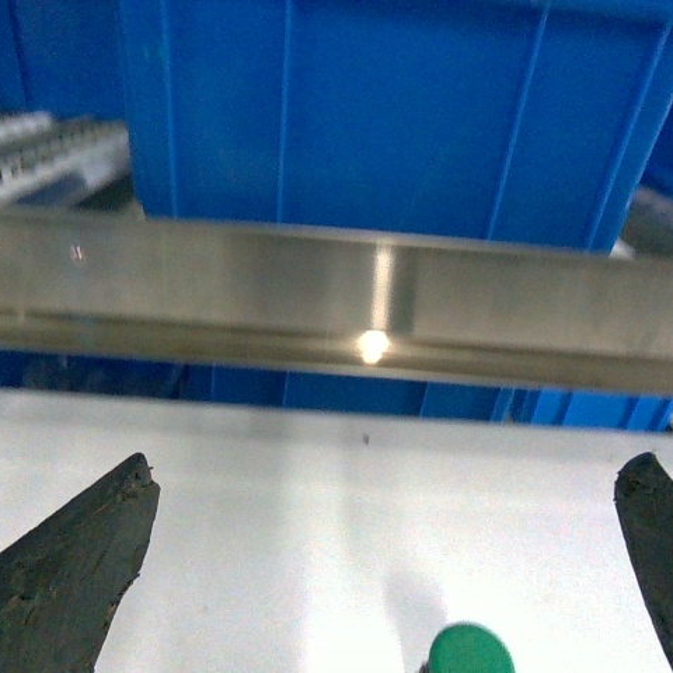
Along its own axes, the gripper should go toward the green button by 5 centimetres right and 16 centimetres down.
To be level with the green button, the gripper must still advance 7 centimetres.
